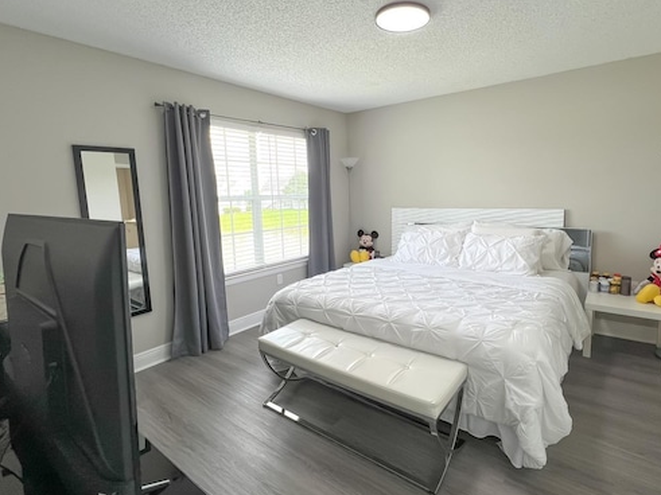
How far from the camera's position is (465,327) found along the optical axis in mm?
1814

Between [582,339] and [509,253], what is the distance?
821 mm

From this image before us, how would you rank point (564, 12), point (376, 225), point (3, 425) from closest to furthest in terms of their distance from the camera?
1. point (3, 425)
2. point (564, 12)
3. point (376, 225)

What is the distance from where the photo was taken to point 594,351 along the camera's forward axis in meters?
2.66

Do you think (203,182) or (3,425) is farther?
(203,182)

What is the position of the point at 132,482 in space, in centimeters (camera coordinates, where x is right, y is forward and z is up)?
(-31, 61, -38)

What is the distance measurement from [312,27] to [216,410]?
252 centimetres

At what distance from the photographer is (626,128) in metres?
2.60

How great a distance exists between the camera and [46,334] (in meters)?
0.69

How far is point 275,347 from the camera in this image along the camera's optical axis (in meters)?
2.13

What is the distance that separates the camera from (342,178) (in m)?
4.60

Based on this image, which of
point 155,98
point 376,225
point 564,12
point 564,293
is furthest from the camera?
point 376,225

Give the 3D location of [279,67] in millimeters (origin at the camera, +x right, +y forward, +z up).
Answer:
(-406, 2856, 1499)

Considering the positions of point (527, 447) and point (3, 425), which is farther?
point (527, 447)

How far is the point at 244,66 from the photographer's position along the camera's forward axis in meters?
2.84

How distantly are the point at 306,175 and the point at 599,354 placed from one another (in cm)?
340

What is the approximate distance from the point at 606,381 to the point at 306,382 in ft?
6.91

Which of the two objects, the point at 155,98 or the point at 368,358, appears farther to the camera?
the point at 155,98

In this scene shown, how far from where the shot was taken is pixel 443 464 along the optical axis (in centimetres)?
172

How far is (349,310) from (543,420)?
1191 mm

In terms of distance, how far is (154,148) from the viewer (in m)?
2.89

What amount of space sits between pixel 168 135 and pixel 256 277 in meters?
1.61

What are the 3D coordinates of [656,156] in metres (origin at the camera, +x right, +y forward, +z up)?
(2.65, 2.50, 0.74)
